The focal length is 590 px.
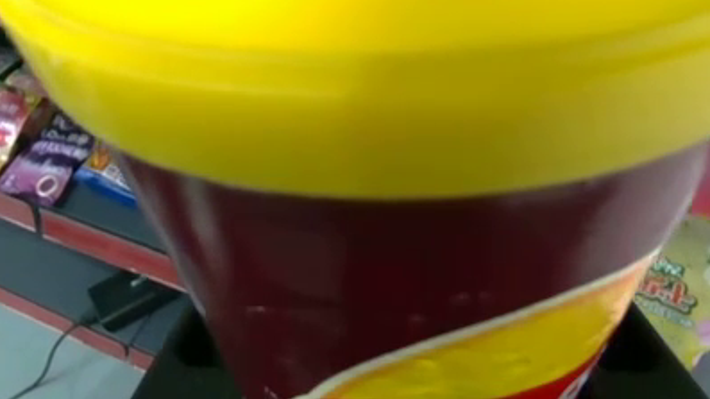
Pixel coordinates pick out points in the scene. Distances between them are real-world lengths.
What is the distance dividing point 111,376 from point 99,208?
1.746 feet

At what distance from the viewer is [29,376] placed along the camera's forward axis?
3.937ft

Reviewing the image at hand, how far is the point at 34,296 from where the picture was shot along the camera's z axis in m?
1.181

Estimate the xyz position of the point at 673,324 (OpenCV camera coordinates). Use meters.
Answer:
(0.289, 0.115, 0.546)

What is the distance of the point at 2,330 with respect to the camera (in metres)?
1.251

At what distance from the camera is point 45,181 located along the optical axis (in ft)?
2.682

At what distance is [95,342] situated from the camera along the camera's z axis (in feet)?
3.849

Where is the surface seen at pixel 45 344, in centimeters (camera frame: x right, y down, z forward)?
(-64.9, 30.4, 122.5)

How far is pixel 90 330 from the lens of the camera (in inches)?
45.25

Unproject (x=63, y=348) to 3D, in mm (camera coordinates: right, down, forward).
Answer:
(-607, 309, 1216)

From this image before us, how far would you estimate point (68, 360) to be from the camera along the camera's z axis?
1.204 metres

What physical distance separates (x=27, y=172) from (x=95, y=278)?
40.5 cm

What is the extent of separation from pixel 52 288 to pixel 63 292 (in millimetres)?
27

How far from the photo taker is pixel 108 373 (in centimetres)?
118.0

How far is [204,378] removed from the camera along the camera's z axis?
0.084 meters
